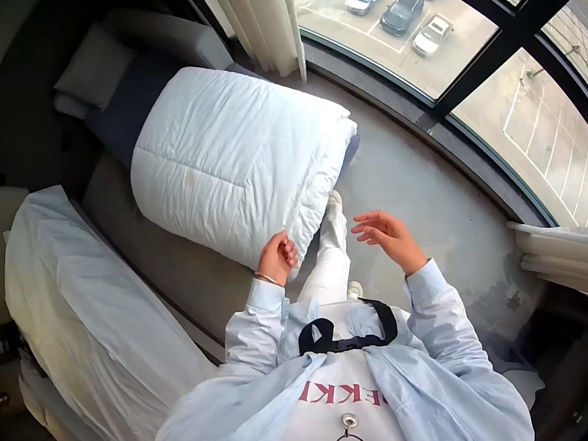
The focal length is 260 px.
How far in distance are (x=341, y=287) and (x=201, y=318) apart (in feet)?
3.489

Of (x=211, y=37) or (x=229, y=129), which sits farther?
(x=211, y=37)

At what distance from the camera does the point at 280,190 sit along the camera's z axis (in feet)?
2.453

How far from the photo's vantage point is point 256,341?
0.415 metres

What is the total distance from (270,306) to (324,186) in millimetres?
424

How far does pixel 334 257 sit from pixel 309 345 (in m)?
0.445

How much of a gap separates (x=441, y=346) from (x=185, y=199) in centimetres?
78.3

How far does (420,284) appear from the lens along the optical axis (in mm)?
377

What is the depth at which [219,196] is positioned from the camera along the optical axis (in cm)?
76.6

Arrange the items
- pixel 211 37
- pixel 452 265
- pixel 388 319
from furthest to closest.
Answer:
pixel 452 265, pixel 211 37, pixel 388 319

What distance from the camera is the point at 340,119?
0.786 meters

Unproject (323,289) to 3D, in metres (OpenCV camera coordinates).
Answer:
(0.080, 0.189, 0.701)

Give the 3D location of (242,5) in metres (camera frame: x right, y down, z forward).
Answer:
(-0.205, -0.844, 0.761)

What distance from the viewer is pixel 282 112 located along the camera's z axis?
758 mm

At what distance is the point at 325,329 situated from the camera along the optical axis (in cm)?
47.3

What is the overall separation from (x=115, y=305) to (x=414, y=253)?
129.1cm

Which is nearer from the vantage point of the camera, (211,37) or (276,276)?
(276,276)

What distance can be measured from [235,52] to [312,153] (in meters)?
1.149

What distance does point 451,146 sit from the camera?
3.662ft

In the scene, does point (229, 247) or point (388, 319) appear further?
point (229, 247)

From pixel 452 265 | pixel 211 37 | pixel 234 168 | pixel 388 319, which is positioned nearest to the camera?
pixel 388 319

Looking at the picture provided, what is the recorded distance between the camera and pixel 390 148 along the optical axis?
1.263 meters

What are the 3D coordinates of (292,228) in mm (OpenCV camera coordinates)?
(-3, 23, 761)
